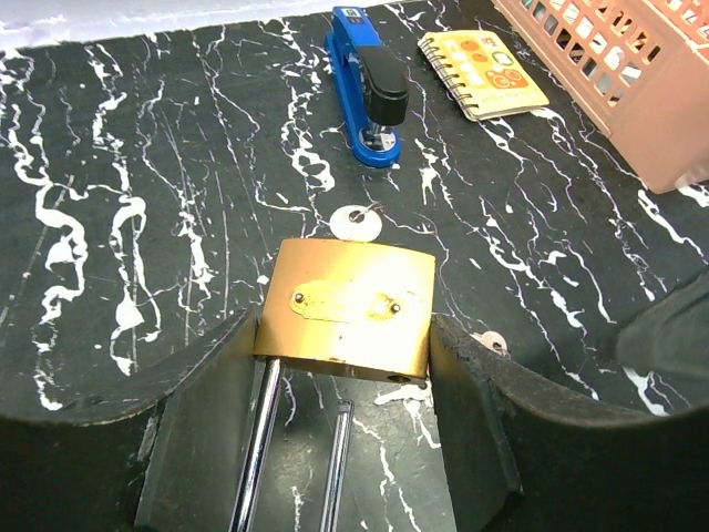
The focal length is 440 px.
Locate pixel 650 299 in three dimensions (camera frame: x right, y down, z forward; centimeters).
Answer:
(21.4, 2.2, 30.2)

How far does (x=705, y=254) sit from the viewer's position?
0.327 m

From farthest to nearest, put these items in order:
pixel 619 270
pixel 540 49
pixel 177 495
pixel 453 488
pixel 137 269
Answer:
pixel 540 49, pixel 619 270, pixel 137 269, pixel 453 488, pixel 177 495

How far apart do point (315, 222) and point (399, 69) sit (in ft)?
0.394

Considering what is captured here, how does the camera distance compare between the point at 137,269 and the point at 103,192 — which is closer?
the point at 137,269

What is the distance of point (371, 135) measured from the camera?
1.067 ft

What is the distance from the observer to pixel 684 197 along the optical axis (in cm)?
35.3

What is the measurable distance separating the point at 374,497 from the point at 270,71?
1.070ft

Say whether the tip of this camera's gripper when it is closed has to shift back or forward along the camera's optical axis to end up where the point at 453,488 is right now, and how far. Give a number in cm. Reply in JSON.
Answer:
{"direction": "back", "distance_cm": 3.3}

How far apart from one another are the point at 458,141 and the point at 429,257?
0.752 feet

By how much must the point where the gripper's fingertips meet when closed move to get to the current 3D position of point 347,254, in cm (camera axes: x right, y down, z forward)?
(0.2, -2.4, 0.2)

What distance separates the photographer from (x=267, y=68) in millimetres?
365

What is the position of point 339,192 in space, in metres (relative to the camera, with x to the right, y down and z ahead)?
(-0.005, -0.055, 0.312)

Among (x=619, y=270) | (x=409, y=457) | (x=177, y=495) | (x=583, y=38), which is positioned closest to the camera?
(x=177, y=495)

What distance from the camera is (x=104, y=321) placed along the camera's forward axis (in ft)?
0.811

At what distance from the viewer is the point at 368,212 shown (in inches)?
12.09

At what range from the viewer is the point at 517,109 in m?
0.370

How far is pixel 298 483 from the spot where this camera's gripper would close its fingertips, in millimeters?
118

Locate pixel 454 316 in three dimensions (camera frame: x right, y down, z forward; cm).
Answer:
(6.9, 3.0, 27.7)

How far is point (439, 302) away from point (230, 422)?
0.186 metres

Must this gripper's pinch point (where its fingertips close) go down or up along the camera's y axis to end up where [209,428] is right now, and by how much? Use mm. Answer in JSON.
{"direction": "down", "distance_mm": 19}

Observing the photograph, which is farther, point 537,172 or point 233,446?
point 537,172

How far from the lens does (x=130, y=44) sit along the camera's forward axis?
14.10 inches

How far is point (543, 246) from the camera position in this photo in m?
0.312

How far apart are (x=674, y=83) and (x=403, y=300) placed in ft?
1.033

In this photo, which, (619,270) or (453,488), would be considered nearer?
(453,488)

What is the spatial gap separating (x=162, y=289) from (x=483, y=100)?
0.291m
